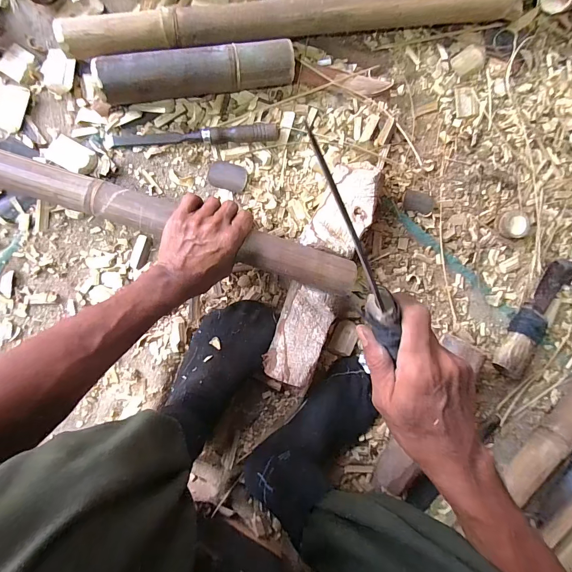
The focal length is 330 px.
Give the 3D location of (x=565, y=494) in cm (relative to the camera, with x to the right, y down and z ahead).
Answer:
(46.9, 34.3, 63.2)

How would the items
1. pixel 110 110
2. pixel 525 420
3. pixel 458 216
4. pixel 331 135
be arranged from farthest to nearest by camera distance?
1. pixel 525 420
2. pixel 458 216
3. pixel 331 135
4. pixel 110 110

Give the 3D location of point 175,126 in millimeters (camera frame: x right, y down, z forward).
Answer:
(-162, -234, 449)

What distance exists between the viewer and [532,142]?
546 mm

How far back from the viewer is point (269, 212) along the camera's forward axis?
0.49m

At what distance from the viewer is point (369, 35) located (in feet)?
1.59

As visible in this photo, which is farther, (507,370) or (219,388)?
(507,370)

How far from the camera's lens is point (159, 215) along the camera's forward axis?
404 millimetres

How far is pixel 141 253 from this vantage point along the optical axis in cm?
47.4

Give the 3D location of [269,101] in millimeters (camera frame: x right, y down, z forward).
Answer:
(-26, -283, 472)

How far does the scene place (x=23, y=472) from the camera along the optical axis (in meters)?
0.15

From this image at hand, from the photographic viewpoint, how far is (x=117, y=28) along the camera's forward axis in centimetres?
37.7

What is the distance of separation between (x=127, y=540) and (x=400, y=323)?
231 millimetres

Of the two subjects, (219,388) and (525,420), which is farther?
(525,420)

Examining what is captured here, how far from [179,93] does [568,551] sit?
2.830 ft

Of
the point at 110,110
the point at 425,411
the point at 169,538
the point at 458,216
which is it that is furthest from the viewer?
the point at 458,216

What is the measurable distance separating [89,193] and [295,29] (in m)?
0.36

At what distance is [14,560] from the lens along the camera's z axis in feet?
0.35

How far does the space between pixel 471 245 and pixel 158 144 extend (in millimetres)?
530

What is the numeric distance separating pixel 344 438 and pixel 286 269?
0.983 feet

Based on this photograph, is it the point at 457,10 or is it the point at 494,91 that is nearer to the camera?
the point at 457,10

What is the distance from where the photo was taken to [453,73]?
20.11 inches

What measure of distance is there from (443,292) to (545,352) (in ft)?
0.73
